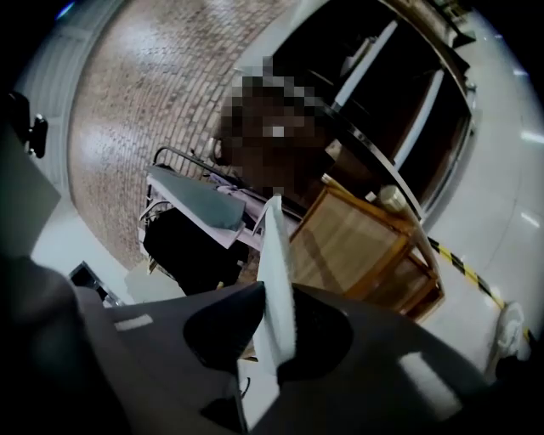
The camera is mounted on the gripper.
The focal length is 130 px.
| measured distance the surface at (x=291, y=215) to the surface at (x=260, y=130) | 0.366 meters |
| farther of the surface at (x=381, y=223) and the surface at (x=295, y=114) | The surface at (x=295, y=114) |
| true distance the surface at (x=338, y=204) to the surface at (x=295, y=114) | 0.279 meters |
| camera range to the surface at (x=338, y=204) | 0.281 meters |
| the surface at (x=299, y=112) depth value | 0.308 meters |
| distance between the surface at (x=381, y=223) and the surface at (x=299, y=112) | 0.358 meters |
| camera depth of the surface at (x=260, y=130) | 0.354 meters |
